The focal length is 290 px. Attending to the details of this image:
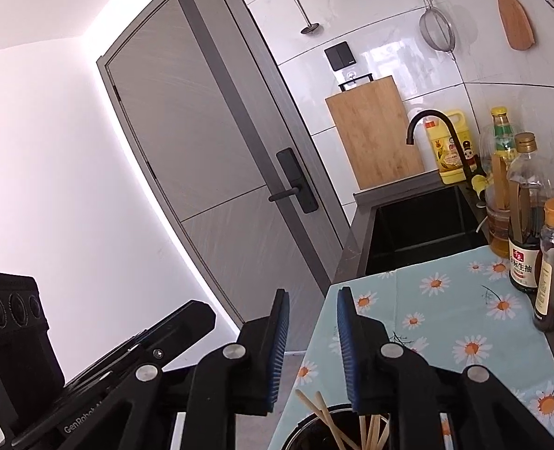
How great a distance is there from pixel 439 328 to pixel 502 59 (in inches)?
21.01

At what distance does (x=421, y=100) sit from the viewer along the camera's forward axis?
0.82m

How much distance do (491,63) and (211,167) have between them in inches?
45.53

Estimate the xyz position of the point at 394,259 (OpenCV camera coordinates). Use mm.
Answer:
(404, 120, 935)

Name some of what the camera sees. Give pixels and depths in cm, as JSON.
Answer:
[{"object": "daisy cloth", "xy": [444, 314], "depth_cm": 41.1}]

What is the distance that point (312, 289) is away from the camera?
140.3 centimetres

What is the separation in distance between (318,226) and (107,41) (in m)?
1.53

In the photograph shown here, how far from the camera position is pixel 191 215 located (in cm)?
146.2

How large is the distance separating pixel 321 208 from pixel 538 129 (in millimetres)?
894

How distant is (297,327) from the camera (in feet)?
5.19

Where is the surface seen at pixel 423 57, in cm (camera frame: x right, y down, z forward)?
(47.0, -56.6, 74.3)

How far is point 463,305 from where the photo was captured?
0.40m

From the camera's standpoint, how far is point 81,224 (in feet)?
3.69

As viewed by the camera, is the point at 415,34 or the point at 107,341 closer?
the point at 415,34

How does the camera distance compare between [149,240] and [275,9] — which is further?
[149,240]

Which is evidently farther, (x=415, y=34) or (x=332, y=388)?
(x=415, y=34)

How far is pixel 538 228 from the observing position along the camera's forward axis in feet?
0.95

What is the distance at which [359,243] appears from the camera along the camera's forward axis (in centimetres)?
79.6
